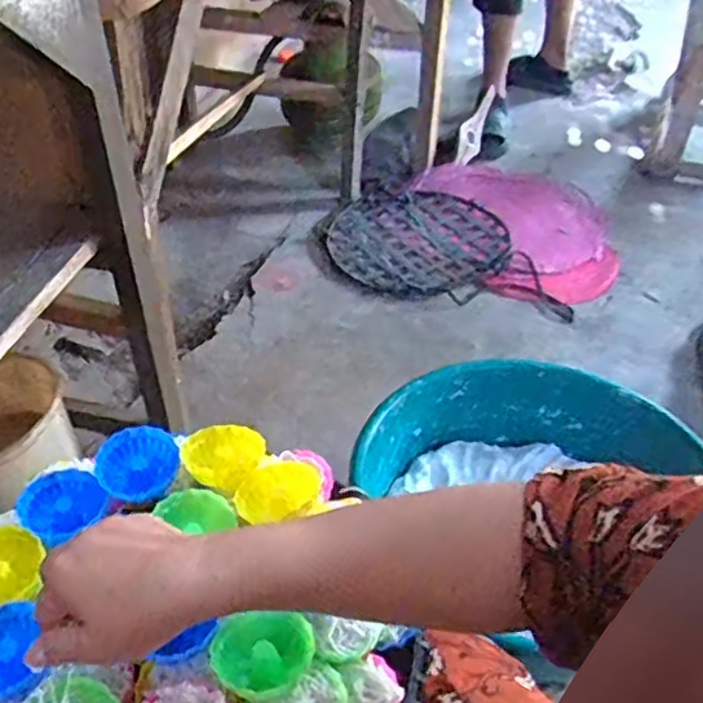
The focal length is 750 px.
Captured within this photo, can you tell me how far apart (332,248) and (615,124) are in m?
0.863

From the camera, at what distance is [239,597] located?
14.68 inches

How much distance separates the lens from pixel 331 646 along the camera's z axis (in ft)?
1.497

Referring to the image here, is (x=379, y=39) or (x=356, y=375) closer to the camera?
(x=356, y=375)

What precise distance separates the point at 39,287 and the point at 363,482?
0.511 metres

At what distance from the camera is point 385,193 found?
164.7 cm

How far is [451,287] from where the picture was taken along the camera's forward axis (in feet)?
4.770

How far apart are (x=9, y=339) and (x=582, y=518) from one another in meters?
0.512

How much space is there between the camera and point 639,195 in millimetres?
1716

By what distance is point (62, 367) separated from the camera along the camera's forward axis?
132.7 centimetres

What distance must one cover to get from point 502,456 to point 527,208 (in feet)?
2.530

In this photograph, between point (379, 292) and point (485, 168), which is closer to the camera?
point (379, 292)

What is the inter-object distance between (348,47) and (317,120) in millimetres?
161

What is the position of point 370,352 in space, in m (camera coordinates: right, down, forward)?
(0.031, 0.002, 1.333)

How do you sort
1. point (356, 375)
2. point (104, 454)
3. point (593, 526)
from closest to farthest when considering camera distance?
point (593, 526), point (104, 454), point (356, 375)

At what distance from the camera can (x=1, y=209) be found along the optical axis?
755 millimetres

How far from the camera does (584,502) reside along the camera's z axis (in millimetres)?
363

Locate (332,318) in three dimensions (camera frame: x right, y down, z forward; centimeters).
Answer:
(-3.7, -6.1, 141.4)

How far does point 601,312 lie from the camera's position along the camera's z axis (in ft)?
4.722

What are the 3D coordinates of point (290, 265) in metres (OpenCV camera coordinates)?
(-0.127, -0.175, 1.531)

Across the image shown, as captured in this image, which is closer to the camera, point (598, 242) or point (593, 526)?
point (593, 526)

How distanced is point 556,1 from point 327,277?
107.5cm

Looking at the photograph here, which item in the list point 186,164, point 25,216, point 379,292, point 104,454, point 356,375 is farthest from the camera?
point 186,164
